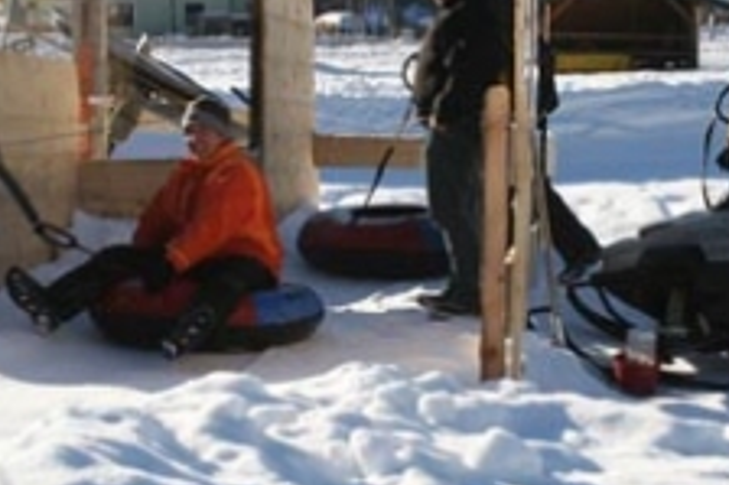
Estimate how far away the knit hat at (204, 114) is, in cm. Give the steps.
Endpoints: (180, 119), (233, 119)
True size ≈ 23.9 cm
Size in the image = 233 - 180 = 53 px
Focal length ≈ 1790 px
Distance from the camera = focal length × true size / size in the image = 1790 × 23.9 / 53 = 807.2 cm
